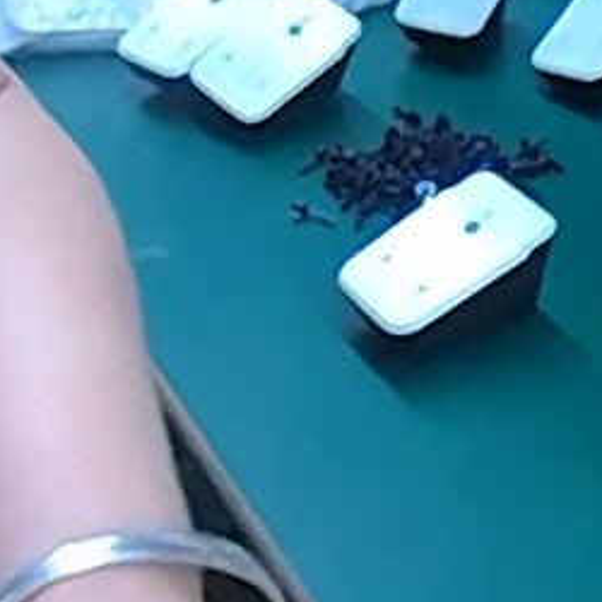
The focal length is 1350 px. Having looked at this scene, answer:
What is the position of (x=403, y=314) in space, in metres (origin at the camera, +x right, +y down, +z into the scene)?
(0.034, 0.004, 0.448)

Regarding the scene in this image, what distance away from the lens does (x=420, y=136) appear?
1.866 feet

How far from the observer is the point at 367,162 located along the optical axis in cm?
55.4

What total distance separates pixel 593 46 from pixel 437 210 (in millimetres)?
168

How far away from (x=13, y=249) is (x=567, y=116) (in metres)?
0.330

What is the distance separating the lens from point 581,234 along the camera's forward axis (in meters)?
0.528

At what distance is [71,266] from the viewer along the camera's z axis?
338 mm

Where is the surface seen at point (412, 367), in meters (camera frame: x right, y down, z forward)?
(0.038, 0.022, 0.464)

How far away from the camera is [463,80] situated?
24.65 inches

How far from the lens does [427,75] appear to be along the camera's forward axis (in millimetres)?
623

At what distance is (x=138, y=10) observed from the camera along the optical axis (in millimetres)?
625

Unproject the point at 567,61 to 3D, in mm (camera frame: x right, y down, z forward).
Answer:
(119, -107, 591)

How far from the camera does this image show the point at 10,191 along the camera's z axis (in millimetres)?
346

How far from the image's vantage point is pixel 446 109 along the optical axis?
58.9 centimetres
